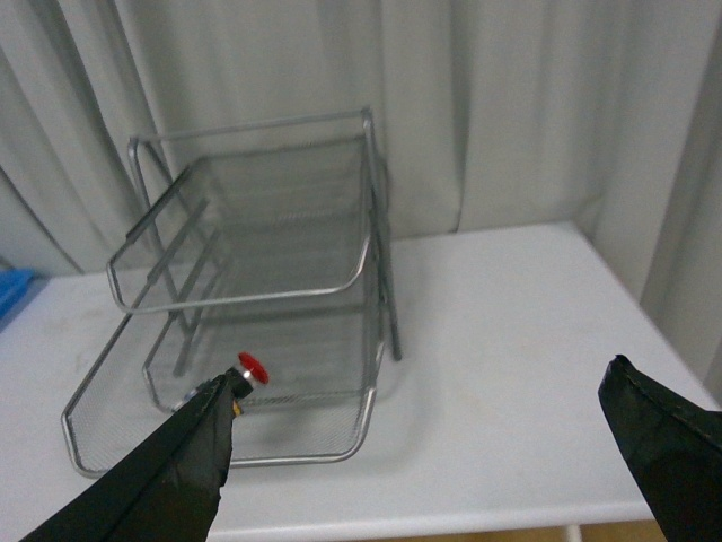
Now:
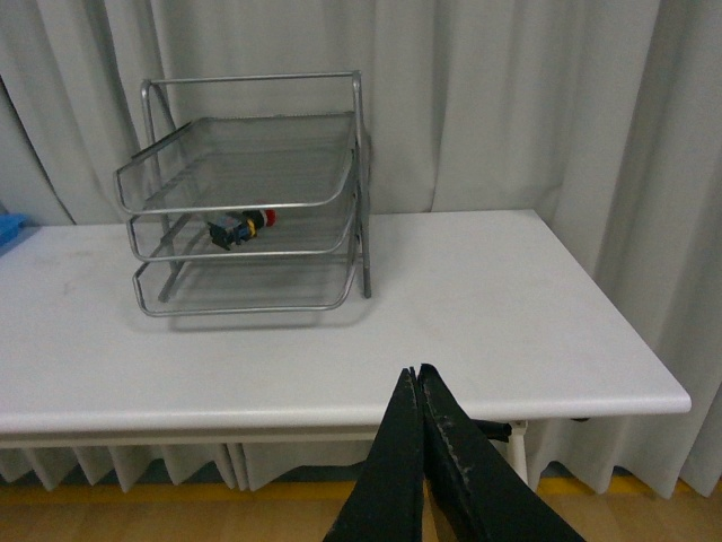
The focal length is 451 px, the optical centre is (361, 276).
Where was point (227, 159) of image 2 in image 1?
[232, 208]
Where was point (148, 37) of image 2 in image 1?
[131, 81]
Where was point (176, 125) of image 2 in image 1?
[172, 176]
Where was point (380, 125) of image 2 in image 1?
[397, 151]
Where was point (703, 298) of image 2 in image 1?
out of view
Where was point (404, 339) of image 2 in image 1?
[442, 416]
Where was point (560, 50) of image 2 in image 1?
[601, 48]
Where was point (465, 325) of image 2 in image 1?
[509, 393]
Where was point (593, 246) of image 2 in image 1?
[643, 262]
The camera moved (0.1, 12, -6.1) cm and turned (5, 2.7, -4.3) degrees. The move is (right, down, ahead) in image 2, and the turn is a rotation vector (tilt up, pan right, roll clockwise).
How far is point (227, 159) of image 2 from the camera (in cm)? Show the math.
Same point in image 1: (232, 208)
Lens distortion: small
With the camera's turn undone = (232, 208) rotated by (-5, -2.7, 4.3) degrees = (214, 237)
Disparity in y = 237 − 159 = 78 px
Pixels from centre = 237 − 276 = -39 px
Depth = (focal length × move down − pixels from centre × move ahead) ÷ disparity = (451 × 12 − (-39) × (-6.1)) ÷ 78 = (5412 − 237.9) ÷ 78 = 5174.1 ÷ 78 = 66.3 cm
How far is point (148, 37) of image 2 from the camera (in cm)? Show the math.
Same point in image 1: (131, 81)
Lens distortion: small
With the camera's turn undone = (131, 81) rotated by (-5, -2.7, 4.3) degrees = (126, 105)
Disparity in y = 105 − 37 = 68 px
Pixels from centre = 105 − 276 = -171 px
Depth = (focal length × move down − pixels from centre × move ahead) ÷ disparity = (451 × 12 − (-171) × (-6.1)) ÷ 68 = (5412 − 1043.1) ÷ 68 = 4368.9 ÷ 68 = 64.2 cm
